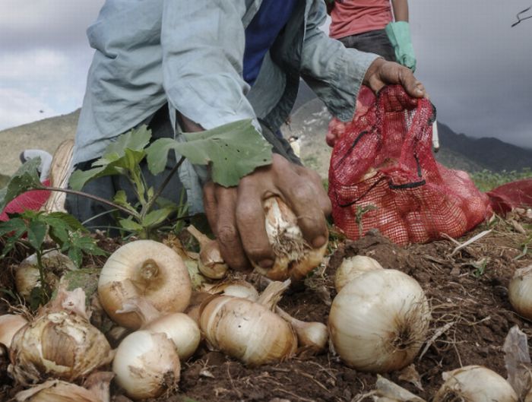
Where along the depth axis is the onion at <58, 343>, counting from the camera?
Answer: Approx. 0.695m
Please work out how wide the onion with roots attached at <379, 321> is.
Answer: Approx. 0.091m
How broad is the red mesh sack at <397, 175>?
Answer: Approx. 0.273m
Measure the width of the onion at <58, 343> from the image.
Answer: Approx. 0.076m
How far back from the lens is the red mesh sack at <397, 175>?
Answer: Approx. 1.387m
